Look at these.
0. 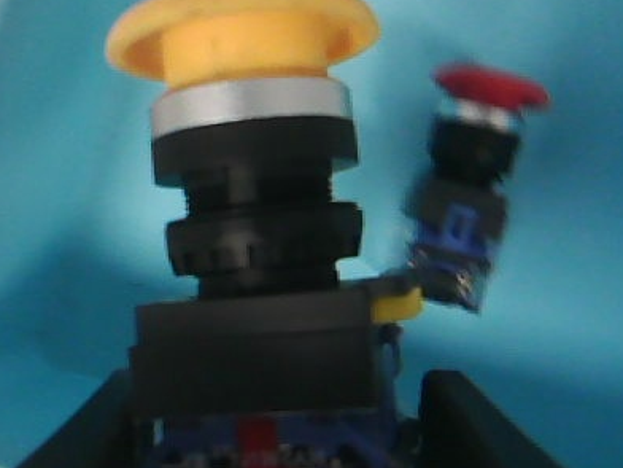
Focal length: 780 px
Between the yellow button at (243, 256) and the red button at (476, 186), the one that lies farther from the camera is the red button.
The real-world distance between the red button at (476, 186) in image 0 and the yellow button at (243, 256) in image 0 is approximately 0.17 metres.
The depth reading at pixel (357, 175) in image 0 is 0.29 metres.
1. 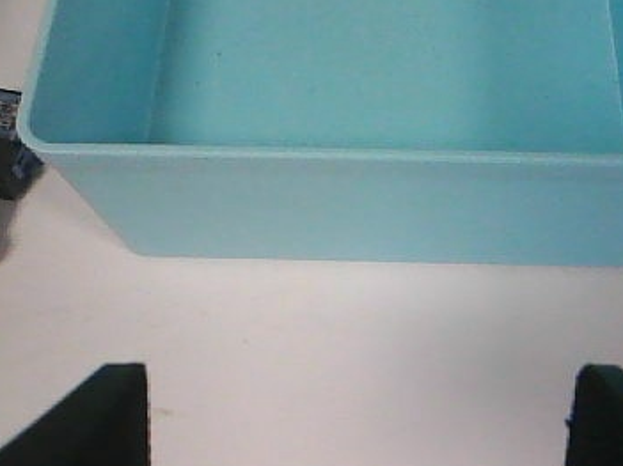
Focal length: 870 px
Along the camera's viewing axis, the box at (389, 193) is 0.30 metres out.
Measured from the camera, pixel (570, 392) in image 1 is 0.34 metres away.
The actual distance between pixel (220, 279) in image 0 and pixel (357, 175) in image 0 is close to 0.19 metres.
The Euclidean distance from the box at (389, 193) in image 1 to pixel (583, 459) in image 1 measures 0.19 metres.
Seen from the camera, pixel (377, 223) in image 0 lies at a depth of 0.29 metres.
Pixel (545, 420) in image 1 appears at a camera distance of 0.33 metres.
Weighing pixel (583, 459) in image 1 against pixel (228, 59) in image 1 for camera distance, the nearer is pixel (583, 459) in image 1.
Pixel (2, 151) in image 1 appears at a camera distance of 0.37 metres.
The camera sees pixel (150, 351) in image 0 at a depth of 0.09 metres.
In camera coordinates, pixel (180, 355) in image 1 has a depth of 0.35 metres.
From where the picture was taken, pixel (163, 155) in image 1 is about 0.28 metres away.
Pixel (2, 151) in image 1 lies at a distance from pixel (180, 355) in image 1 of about 0.11 metres.
